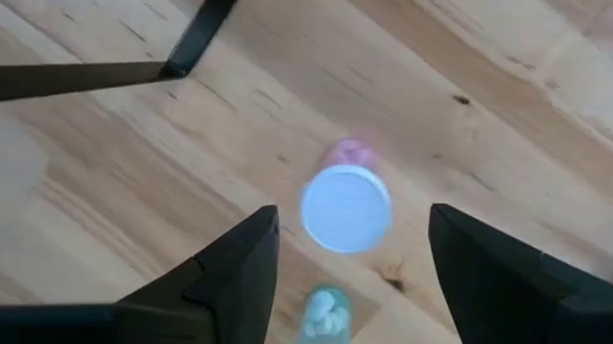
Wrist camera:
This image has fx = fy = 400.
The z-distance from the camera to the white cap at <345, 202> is 118 mm.
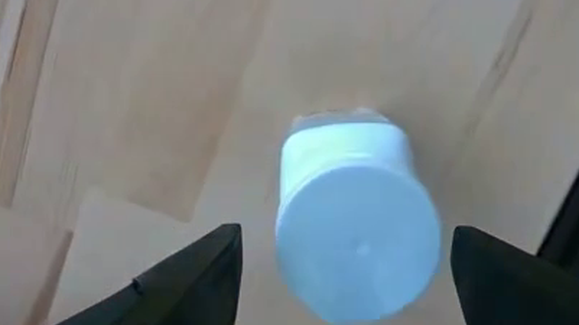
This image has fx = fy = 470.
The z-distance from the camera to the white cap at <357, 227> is 108 mm.
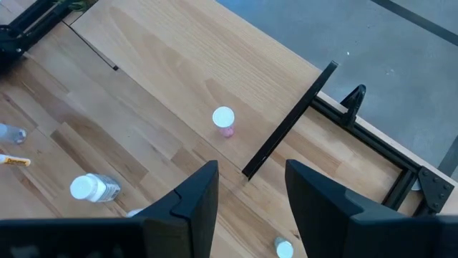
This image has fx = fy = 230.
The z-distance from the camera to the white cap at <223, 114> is 283 mm.
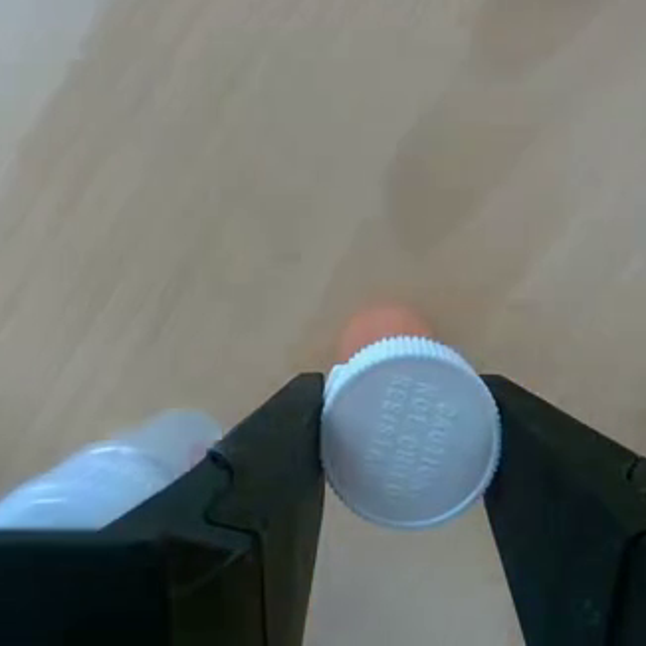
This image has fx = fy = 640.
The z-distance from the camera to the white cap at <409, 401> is 89 mm.
